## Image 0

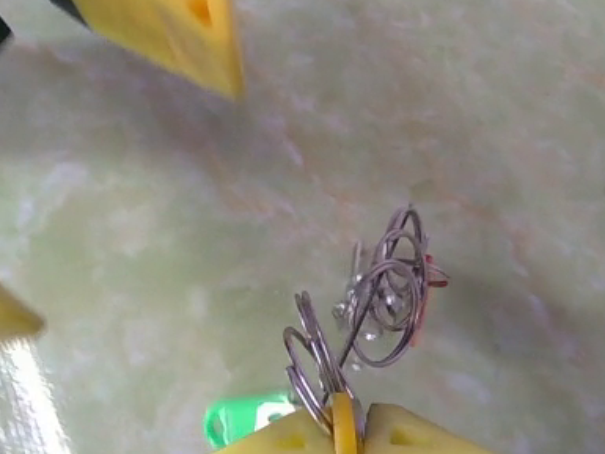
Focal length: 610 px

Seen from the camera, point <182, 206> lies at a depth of 33.1 cm.
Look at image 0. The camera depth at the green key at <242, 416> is 28.9 cm.
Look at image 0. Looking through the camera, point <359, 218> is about 32.5 cm away.
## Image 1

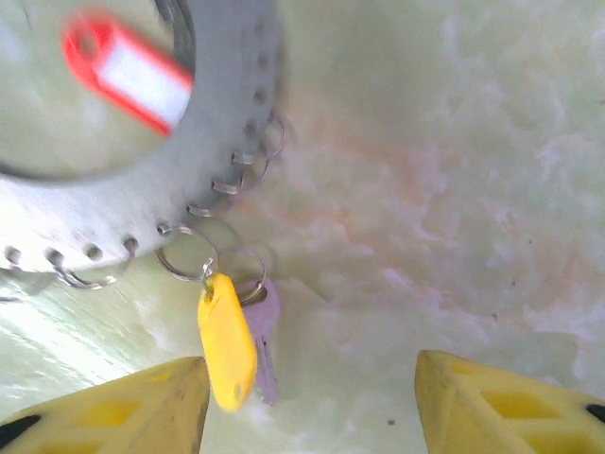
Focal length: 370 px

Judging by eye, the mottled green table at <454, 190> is 16.8 cm from the camera.
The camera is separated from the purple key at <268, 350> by 14.9 cm.
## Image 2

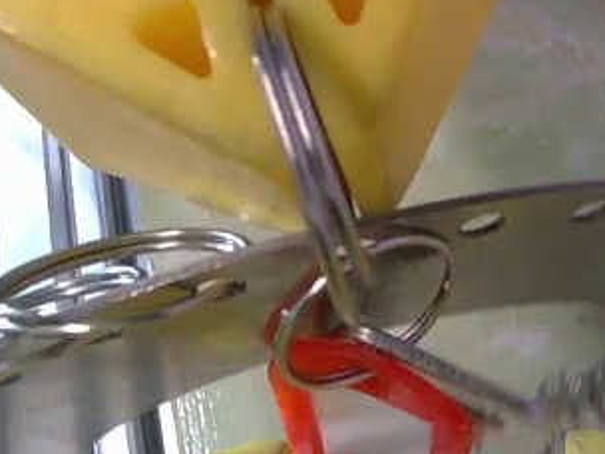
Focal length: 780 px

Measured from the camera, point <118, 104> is 5.9 cm away.
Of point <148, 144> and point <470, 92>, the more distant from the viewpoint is point <470, 92>.
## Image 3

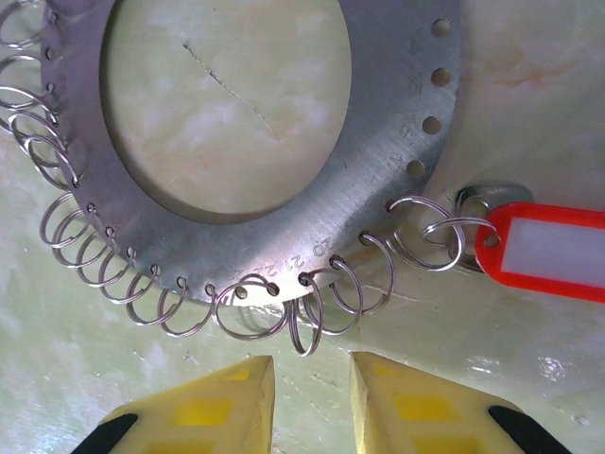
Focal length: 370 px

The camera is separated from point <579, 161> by 9.0 cm.
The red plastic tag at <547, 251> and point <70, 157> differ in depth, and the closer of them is the red plastic tag at <547, 251>.
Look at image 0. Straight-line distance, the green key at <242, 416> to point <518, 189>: 18.6 cm.
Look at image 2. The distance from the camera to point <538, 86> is 27.9 cm.
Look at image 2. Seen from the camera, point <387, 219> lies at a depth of 6.9 cm.
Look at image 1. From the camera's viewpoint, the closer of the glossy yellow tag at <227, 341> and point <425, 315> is the glossy yellow tag at <227, 341>.
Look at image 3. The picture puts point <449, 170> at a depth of 9.9 cm.
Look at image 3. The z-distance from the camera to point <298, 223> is 11.4 cm.
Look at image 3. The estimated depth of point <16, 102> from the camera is 14.2 cm.
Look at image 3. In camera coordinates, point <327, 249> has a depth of 11.1 cm.
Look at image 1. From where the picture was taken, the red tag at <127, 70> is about 12.0 cm away.
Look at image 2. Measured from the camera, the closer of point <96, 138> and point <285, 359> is point <96, 138>.
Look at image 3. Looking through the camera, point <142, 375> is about 14.8 cm away.
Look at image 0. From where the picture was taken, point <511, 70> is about 35.8 cm away.
